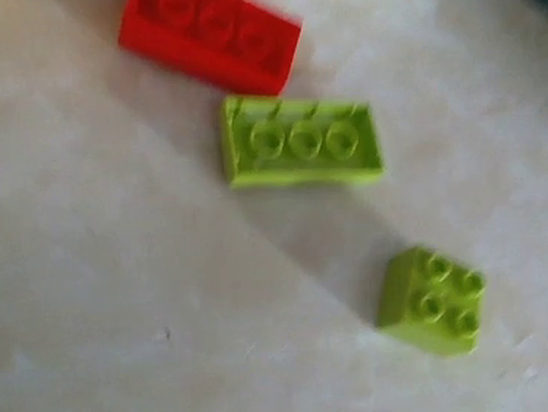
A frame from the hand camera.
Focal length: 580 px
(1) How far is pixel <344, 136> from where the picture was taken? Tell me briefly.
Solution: Approximately 0.234 m.
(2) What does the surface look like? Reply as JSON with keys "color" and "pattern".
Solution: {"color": "beige", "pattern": "mottled"}
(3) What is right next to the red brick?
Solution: An upside-down green brick
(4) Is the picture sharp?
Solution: No, the picture is somewhat blurry.
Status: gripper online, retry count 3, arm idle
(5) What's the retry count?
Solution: 3 retries
